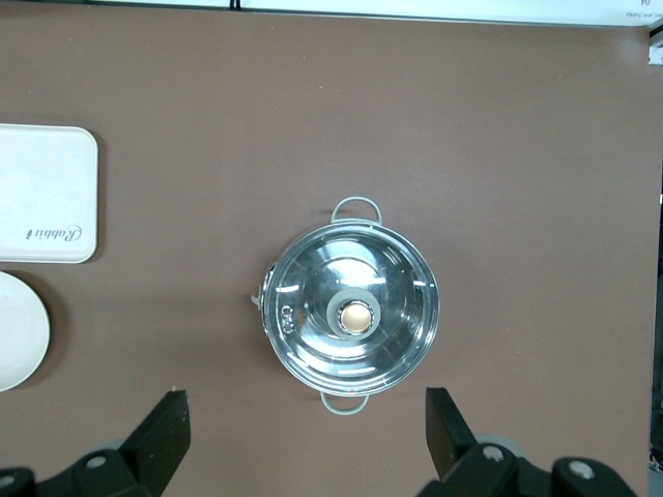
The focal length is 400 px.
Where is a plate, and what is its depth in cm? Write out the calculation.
Location: (16, 331)
Opposite edges: (25, 283), (25, 380)
Apparent size = 380 - 283 = 97 px
Real size ≈ 15.7 cm
Distance from the camera = focal length × real size / apparent size = 400 × 15.7 / 97 = 64.7 cm
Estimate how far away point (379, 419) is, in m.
0.692
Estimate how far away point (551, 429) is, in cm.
70.9
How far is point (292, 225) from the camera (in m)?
0.671
